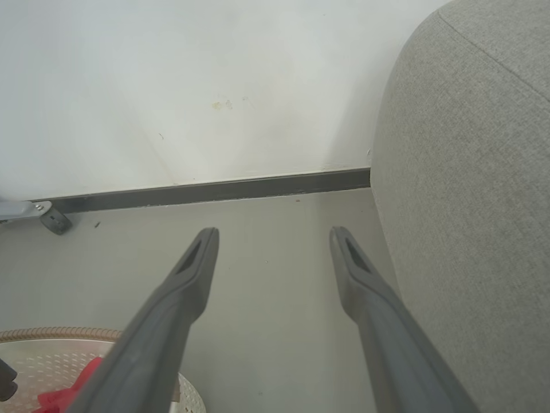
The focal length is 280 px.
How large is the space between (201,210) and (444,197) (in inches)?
20.01

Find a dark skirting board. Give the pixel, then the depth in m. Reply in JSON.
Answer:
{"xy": [204, 193], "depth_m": 0.608}

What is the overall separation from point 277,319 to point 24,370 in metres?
0.329

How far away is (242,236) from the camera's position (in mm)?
548

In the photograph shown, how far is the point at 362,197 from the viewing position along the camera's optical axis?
0.552 m

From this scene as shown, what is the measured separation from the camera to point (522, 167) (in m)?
0.134

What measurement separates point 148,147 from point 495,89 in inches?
20.82

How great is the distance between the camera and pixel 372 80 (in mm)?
411

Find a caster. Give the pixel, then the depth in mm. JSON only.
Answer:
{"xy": [55, 221], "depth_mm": 632}

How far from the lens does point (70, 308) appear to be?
19.74 inches

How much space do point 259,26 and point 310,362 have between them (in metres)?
0.452

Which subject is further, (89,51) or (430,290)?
(89,51)

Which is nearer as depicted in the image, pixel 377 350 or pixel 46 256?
pixel 377 350

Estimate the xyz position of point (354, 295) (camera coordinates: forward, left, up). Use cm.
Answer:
(7.8, -2.3, -2.5)

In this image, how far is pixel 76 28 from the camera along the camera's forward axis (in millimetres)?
401

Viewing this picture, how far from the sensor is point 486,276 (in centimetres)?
14.5

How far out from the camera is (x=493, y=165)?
15.1 centimetres

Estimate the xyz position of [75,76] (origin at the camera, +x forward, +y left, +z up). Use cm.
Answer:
(45.3, 31.1, 20.4)

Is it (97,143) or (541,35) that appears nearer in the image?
(541,35)
